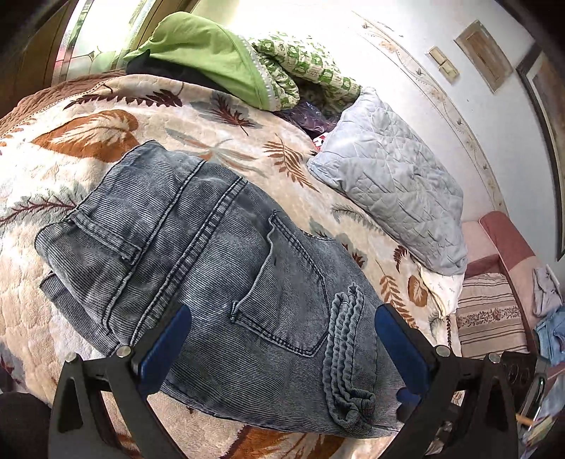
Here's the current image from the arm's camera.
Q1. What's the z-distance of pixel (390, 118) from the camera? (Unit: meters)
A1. 0.514 m

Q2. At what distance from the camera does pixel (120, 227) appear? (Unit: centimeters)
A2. 11.3 cm

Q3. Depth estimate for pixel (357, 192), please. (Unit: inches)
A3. 20.1 in

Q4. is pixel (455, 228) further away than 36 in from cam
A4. no

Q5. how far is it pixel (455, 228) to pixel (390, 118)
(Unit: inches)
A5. 16.0 in

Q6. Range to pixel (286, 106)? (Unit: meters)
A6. 0.489 m

